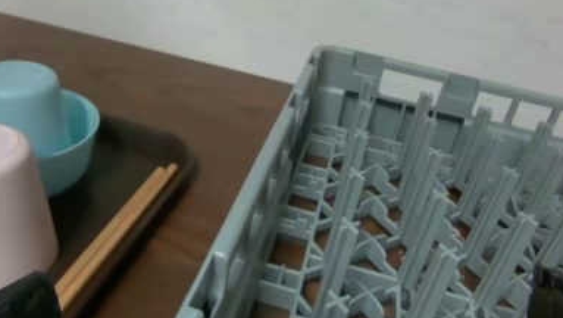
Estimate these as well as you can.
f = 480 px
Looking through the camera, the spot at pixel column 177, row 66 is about 61.2 cm away.
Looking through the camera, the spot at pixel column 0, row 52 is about 56.7 cm away.
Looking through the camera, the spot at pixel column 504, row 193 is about 35.3 cm away.
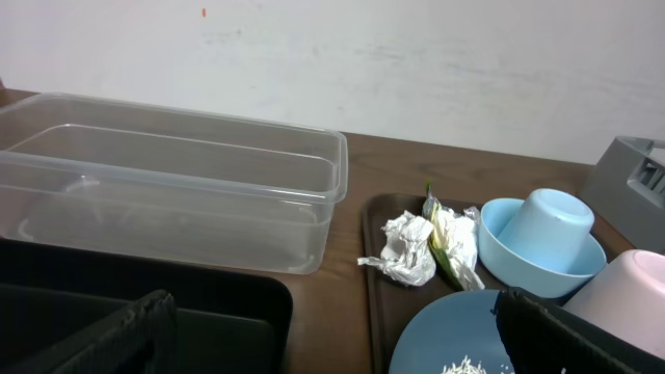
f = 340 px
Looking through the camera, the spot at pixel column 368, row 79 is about 57.1 cm away.
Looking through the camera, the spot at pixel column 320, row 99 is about 58.9 cm away.
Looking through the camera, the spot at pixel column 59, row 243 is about 30.8 cm away.
